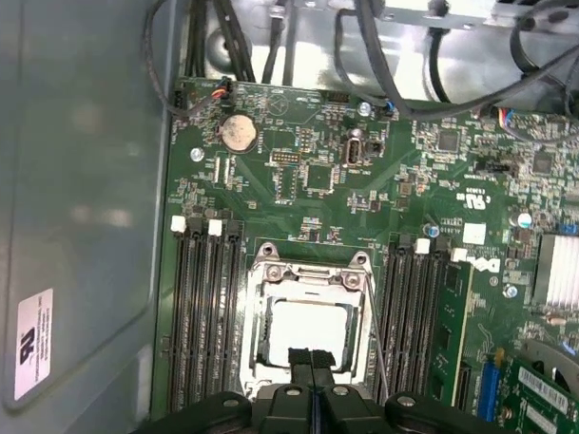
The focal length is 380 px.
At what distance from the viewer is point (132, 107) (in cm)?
17.3

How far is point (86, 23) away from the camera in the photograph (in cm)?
13.1

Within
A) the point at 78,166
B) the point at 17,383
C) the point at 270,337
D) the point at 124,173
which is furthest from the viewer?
the point at 270,337

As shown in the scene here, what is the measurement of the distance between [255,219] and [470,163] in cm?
13.3

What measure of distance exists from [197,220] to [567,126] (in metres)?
0.226

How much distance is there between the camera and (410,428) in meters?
0.104

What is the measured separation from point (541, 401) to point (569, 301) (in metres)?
0.068

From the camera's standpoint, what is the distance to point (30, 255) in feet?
0.368

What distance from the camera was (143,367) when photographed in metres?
0.223

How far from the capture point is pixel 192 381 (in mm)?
230

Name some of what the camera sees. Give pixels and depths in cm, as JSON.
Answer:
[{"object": "cpu", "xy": [309, 331], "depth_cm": 22.1}, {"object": "grey case wall", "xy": [82, 179], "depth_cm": 13.7}, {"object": "green motherboard", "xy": [314, 141], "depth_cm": 22.3}]

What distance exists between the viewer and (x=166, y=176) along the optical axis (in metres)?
0.225

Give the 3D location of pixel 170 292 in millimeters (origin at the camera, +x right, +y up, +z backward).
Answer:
(-72, -46, -227)

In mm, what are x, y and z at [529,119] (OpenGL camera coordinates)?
(144, 59, -224)

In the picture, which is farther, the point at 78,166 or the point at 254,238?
the point at 254,238

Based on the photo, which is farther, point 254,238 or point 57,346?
point 254,238

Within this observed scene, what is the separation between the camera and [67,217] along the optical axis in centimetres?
12.9

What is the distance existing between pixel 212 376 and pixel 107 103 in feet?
0.544
